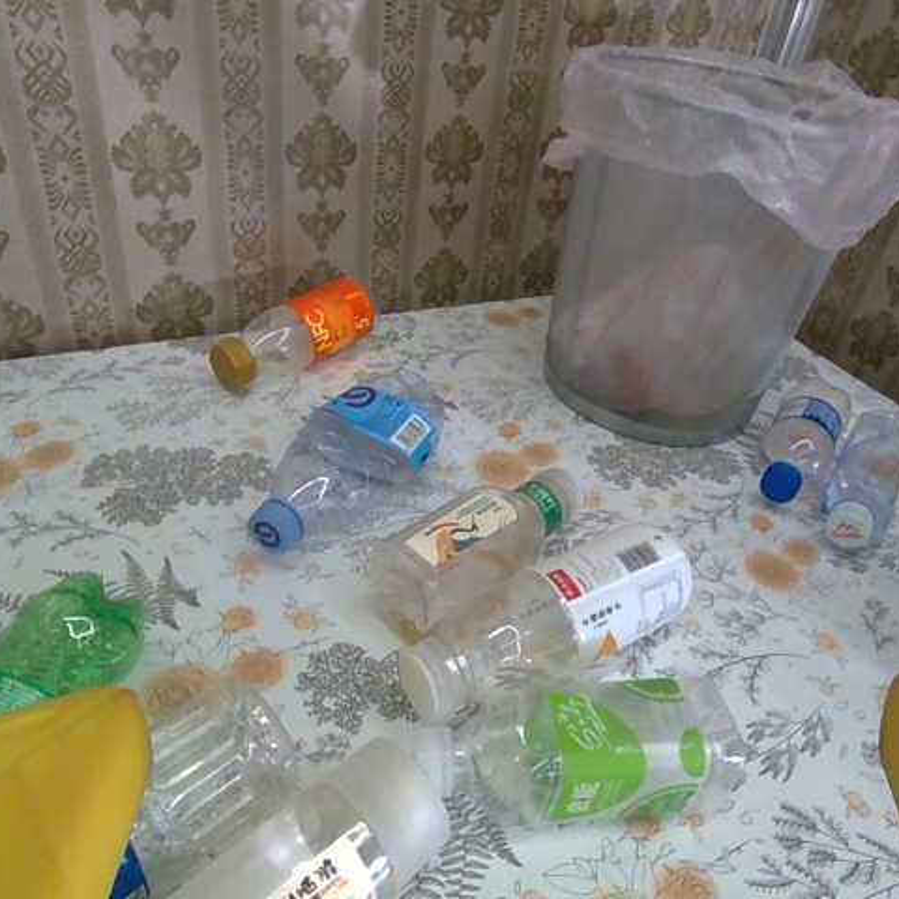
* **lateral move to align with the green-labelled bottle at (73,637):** left 21cm
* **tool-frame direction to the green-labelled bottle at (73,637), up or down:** down
